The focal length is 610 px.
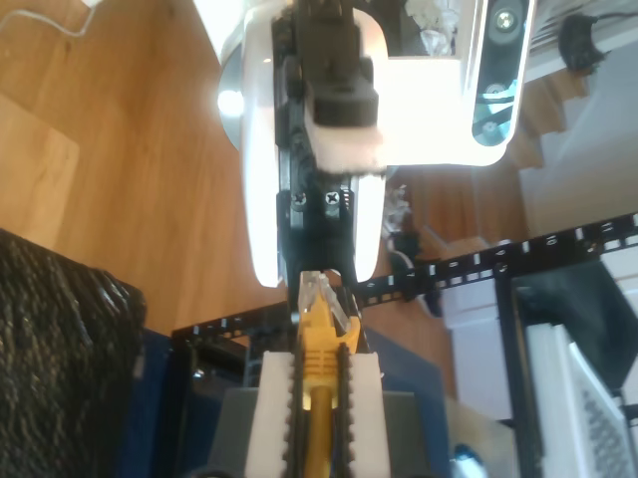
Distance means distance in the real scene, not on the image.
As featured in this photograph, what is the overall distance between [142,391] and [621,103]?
349.6 cm

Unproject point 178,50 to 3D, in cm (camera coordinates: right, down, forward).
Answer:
(-51.4, -65.2, 213.1)

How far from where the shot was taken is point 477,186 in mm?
3431

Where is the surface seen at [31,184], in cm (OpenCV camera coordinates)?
(-33.2, -5.9, 68.9)

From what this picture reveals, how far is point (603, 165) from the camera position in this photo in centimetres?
339.1

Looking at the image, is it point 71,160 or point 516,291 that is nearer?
point 516,291

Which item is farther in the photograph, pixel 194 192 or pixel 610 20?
pixel 610 20

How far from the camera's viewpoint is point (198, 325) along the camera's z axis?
0.741 metres

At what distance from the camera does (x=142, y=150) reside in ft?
6.146

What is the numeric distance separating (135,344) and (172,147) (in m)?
1.434

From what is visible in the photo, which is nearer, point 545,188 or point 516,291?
point 516,291

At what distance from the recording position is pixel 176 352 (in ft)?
2.434

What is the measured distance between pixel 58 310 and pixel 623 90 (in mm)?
3641

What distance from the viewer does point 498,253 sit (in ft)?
1.762

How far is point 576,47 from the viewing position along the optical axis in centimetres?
328.4

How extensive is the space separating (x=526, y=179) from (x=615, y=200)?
0.535m

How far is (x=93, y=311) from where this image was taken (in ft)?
1.991

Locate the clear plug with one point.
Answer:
[321,293]
